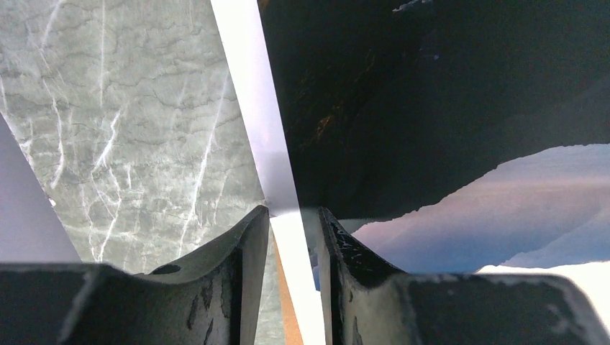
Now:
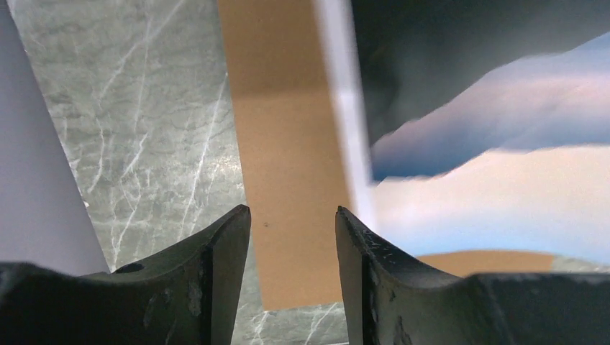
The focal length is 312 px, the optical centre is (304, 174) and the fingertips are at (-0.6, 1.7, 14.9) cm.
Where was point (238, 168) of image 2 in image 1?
[261, 177]
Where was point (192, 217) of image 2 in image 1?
[194, 237]
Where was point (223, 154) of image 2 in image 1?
[238, 152]
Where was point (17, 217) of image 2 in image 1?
out of view
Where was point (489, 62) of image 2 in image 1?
out of view
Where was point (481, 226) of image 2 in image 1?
out of view
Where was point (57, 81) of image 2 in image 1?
out of view
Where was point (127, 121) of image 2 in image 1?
[89, 88]
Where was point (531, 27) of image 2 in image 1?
out of view
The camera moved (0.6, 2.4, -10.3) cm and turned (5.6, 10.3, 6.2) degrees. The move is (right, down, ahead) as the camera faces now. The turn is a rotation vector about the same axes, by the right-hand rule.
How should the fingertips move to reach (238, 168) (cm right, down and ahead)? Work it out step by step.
Same point in image 1: (261, 177)
Lens distortion: small
Without the rotation = (261, 177) rotated by (-5.6, -10.3, -6.2) degrees = (204, 216)
Disparity in y = 216 - 168 = 48 px
Pixels from centre = 216 - 174 = 42 px
Depth = (focal length * move down - pixels from centre * move ahead) / disparity = (312 * 2.4 - 42 * (-10.3)) / 48 = (748.8 - (-432.6)) / 48 = 1181.4 / 48 = 24.6 cm
Right of the camera = (x - centre x) * depth / focal length = (238 - 304) * 24.6 / 312 = -5.2 cm
Down from the camera = (y - centre y) * depth / focal length = (168 - 174) * 24.6 / 312 = -0.5 cm
Offset = (right, down, depth) - fingertips = (-5.2, -0.5, 24.6) - (-0.6, 1.7, 14.9) = (-4.6, -2.2, 9.7) cm
Would the fingertips close on that exact spot? no
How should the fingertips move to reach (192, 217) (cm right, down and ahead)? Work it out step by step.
Same point in image 1: (194, 237)
Lens distortion: small
Without the rotation = (194, 237) rotated by (-5.6, -10.3, -6.2) degrees = (132, 293)
Disparity in y = 293 - 217 = 76 px
Pixels from centre = 293 - 174 = 119 px
Depth = (focal length * move down - pixels from centre * move ahead) / disparity = (312 * 2.4 - 119 * (-10.3)) / 76 = (748.8 - (-1225.7)) / 76 = 1974.5 / 76 = 26.0 cm
Right of the camera = (x - centre x) * depth / focal length = (192 - 304) * 26.0 / 312 = -9.3 cm
Down from the camera = (y - centre y) * depth / focal length = (217 - 174) * 26.0 / 312 = 3.6 cm
Offset = (right, down, depth) - fingertips = (-9.3, 3.6, 26.0) - (-0.6, 1.7, 14.9) = (-8.7, 1.9, 11.1) cm
Would the fingertips close on that exact spot? no
